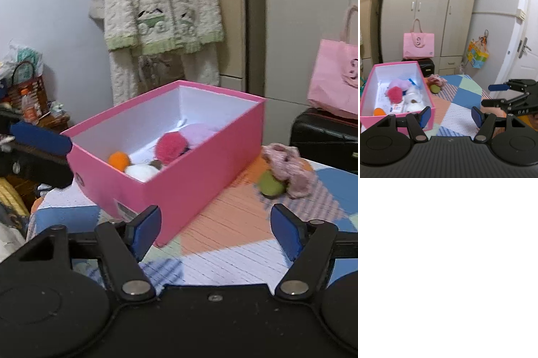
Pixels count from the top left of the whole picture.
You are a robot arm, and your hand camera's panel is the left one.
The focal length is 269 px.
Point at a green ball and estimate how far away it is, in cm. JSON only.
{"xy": [269, 183], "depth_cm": 38.5}
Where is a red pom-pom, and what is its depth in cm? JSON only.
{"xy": [170, 147], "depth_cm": 42.5}
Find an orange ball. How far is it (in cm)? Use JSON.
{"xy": [119, 159], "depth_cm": 43.2}
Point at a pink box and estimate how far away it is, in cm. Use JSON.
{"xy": [191, 173], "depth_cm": 32.6}
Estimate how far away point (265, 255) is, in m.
0.308
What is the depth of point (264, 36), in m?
1.309
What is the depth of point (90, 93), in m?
1.537
